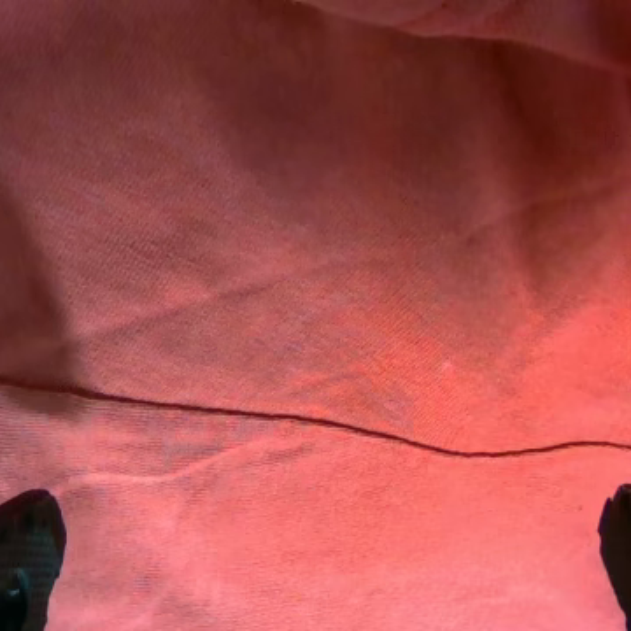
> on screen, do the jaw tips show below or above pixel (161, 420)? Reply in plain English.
The jaw tips appear below pixel (161, 420) in the image.
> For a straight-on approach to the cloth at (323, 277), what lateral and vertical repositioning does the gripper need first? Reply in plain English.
I'd say 0.1cm left and 2.7cm up.
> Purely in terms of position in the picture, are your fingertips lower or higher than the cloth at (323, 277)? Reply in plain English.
In the picture, the fingertips appear lower than the cloth at (323, 277).
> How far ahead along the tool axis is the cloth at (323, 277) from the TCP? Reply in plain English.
Estimated 4.1cm.
